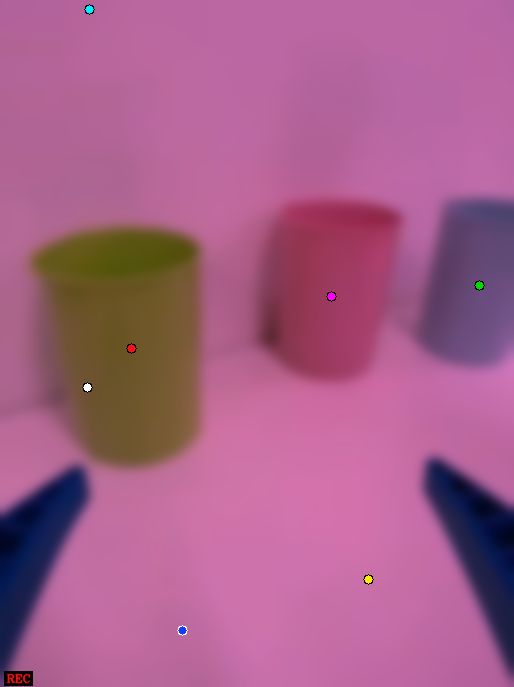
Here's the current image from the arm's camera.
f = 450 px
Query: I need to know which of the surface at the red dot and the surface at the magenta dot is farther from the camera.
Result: surface at the magenta dot
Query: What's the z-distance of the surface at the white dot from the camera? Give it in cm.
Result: 43.5
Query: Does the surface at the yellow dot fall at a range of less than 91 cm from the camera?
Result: yes
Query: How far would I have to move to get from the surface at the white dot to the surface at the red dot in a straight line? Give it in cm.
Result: 6.8
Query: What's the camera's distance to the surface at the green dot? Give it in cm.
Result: 61.7
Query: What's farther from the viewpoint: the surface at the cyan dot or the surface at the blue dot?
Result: surface at the cyan dot
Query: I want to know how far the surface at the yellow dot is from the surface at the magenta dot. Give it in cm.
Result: 32.3
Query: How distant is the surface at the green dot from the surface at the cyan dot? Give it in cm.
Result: 56.1
